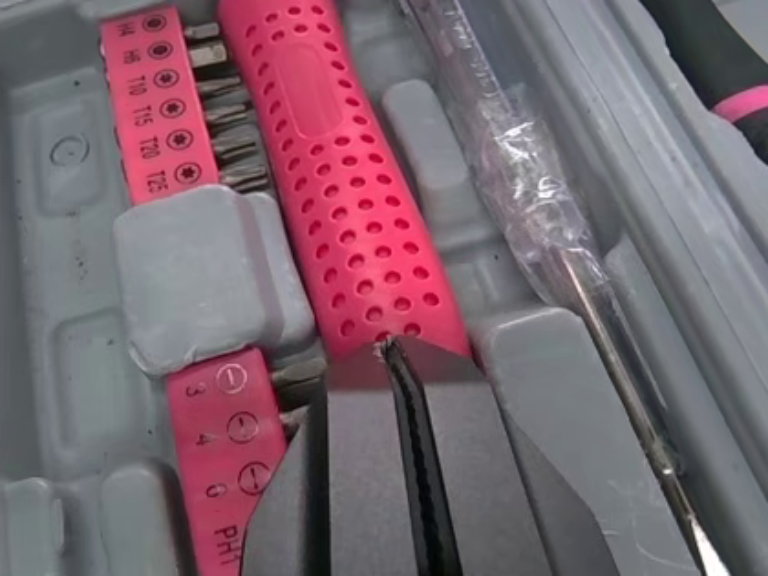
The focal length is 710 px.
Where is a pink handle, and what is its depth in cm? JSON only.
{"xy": [373, 273], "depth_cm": 11.4}
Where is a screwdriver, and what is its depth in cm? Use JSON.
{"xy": [507, 141], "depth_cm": 12.5}
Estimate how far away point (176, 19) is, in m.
0.143
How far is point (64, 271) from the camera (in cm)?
13.3
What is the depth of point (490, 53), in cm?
13.5
